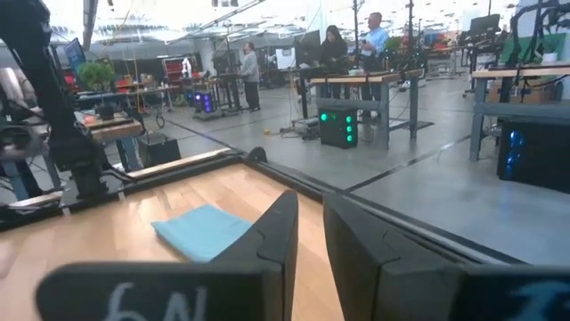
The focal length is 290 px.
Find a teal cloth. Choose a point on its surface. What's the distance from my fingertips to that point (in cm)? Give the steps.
Where the fingertips would meet: pixel (311, 208), depth ≈ 10.9 cm
Teal cloth: pixel (200, 232), depth ≈ 46.3 cm
Ahead = object depth - fingertip depth = 46.3 - 10.9 = 35.4 cm
Right of the fingertips ≈ -14.4 cm
Down from the fingertips ≈ 9.9 cm
Total distance = sqrt(ahead^2 + right^2 + down^2) = sqrt(35.4^2 + (-14.4)^2 + 9.9^2) = 39.5 cm
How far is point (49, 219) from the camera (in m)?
0.605
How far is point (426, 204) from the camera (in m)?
2.133
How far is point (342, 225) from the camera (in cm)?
7.9
